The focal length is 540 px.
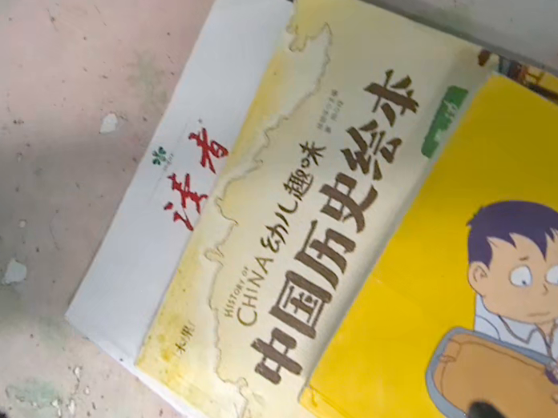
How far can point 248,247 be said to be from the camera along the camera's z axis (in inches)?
10.27

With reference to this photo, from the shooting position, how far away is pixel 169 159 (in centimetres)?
27.9

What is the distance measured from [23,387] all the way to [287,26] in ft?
0.745

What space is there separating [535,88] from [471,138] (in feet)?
0.116

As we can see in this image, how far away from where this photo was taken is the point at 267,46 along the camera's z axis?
0.269 metres

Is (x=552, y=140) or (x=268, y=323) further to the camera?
(x=268, y=323)

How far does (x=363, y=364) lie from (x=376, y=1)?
0.511ft

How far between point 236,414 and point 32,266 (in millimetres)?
136

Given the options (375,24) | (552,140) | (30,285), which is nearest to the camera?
(552,140)

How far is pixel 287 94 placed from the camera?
25.5cm

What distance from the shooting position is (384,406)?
22.9 cm

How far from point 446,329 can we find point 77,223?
0.625 feet

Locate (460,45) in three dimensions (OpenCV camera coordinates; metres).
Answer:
(0.076, -0.066, 0.232)

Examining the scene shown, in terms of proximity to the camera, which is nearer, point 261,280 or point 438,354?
point 438,354

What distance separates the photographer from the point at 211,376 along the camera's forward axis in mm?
261

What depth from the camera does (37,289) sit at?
0.974ft

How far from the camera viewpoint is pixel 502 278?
21.9 cm

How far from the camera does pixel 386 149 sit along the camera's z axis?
0.785 ft

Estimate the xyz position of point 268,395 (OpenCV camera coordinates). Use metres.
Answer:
(-0.006, 0.075, 0.252)

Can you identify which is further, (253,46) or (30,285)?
(30,285)

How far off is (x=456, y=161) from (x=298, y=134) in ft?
0.228

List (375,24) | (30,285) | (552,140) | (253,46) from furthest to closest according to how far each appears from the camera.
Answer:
(30,285) → (253,46) → (375,24) → (552,140)

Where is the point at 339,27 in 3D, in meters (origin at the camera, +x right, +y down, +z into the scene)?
(0.028, -0.079, 0.246)
